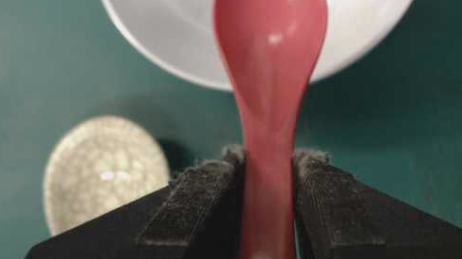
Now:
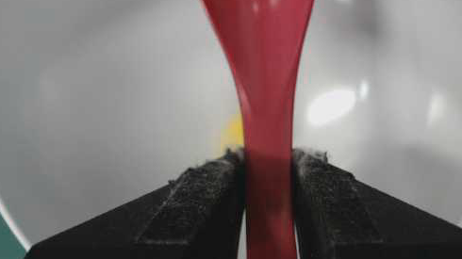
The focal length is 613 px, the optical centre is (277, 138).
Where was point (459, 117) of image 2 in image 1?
out of view
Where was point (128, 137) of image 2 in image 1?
out of view
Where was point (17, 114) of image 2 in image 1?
out of view
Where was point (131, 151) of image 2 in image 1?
out of view
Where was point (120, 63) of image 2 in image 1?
out of view
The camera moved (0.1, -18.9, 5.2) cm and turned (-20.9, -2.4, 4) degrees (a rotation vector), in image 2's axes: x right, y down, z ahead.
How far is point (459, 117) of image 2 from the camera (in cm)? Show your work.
Match in image 1: out of view, so can't triangulate
Depth: about 19.0 cm
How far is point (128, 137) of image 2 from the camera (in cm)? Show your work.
Match in image 1: out of view, so can't triangulate
Depth: about 22.4 cm
